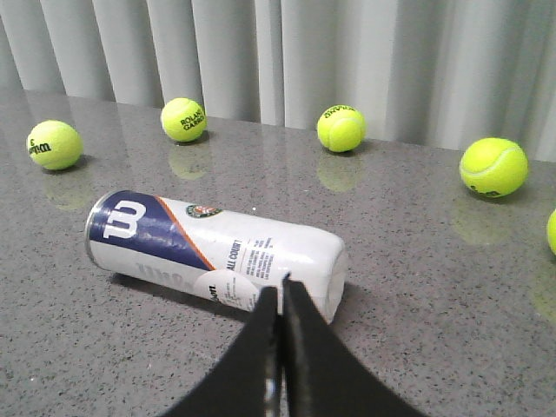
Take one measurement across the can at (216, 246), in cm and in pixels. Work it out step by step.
Real size ≈ 7.0 cm
Opposite edges: (206, 298), (224, 209)
Apparent size = √((224 − 206)² + (298 − 209)²) = 91 px
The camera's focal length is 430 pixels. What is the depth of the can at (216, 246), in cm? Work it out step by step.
Distance from the camera = focal length × real size ÷ apparent size = 430 × 7.0 ÷ 91 = 33.1 cm
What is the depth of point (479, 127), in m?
0.600
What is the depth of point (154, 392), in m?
0.287
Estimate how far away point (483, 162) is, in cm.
47.0
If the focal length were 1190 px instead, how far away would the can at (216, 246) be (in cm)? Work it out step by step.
Distance from the camera = focal length × real size ÷ apparent size = 1190 × 7.0 ÷ 91 = 91.5 cm
